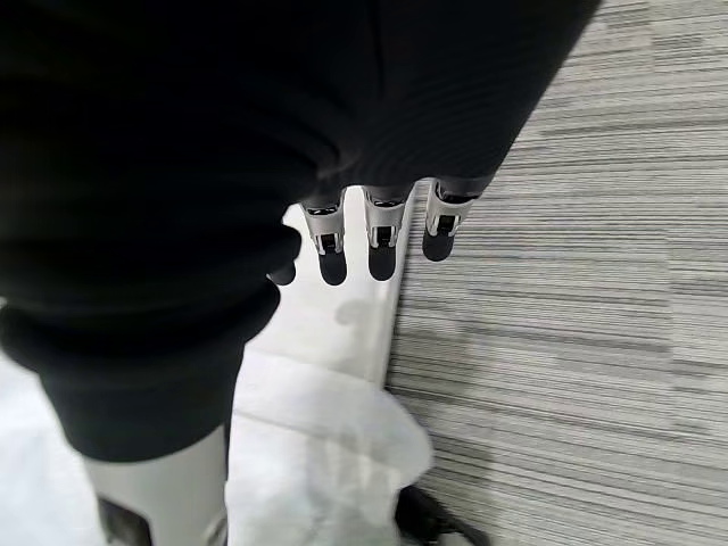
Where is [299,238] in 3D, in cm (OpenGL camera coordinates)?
(-1.0, 1.1, -7.5)

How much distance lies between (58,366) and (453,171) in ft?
0.322

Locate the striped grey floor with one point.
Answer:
(568, 342)

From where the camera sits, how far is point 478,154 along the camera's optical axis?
0.093 m

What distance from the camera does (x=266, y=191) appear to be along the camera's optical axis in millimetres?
59

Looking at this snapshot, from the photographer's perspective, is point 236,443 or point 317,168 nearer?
point 317,168

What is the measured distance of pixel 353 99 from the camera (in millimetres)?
64

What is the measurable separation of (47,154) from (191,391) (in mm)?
38

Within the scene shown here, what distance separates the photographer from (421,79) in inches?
2.61

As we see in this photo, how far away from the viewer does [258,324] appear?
6.7 centimetres

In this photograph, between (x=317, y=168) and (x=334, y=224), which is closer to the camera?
(x=317, y=168)

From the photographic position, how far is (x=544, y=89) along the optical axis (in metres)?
0.076

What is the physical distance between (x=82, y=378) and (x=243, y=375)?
207 millimetres

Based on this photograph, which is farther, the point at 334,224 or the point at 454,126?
the point at 334,224

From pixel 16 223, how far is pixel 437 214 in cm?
14.2

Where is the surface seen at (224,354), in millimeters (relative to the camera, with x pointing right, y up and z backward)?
(-21, -11, -62)

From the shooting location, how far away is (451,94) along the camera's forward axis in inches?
2.83

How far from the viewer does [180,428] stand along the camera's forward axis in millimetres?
61
